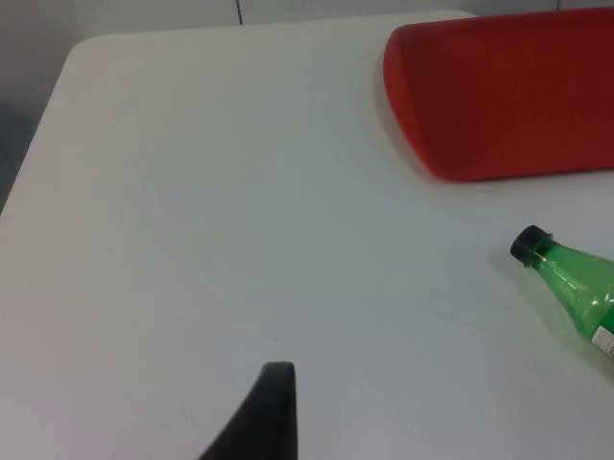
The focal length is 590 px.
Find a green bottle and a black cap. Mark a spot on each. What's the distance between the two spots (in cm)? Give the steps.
Green bottle: at (578, 277), depth ≈ 41.4 cm
Black cap: at (531, 235), depth ≈ 44.7 cm
Offset across the image ≈ 3.6 cm
Depth offset = 44.7 - 41.4 = 3.3 cm
Straight-line distance = sqrt(offset across the image^2 + depth offset^2) = sqrt(3.6^2 + 3.3^2) = 4.9 cm
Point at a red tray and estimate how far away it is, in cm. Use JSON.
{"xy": [502, 96], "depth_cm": 60.6}
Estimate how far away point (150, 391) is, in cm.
42.0
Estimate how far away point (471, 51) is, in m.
0.660
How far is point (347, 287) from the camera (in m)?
0.469
